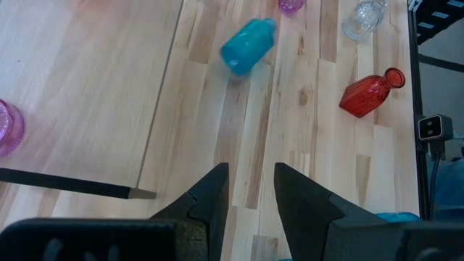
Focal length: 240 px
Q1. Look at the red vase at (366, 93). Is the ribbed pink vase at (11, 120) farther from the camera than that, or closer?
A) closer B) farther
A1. A

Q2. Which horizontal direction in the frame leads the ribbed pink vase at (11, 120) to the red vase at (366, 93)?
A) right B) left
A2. A

